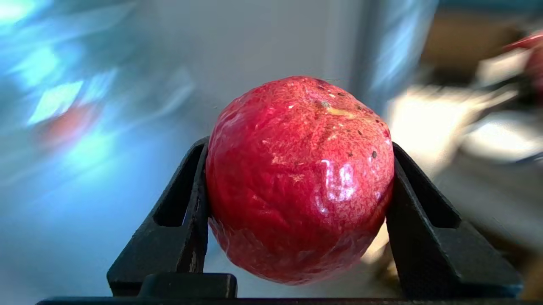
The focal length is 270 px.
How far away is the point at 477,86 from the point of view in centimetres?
65.6

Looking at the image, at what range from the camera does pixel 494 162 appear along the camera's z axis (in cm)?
46.1

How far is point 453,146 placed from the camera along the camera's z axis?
506 millimetres

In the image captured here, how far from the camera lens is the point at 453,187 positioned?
1.399 ft
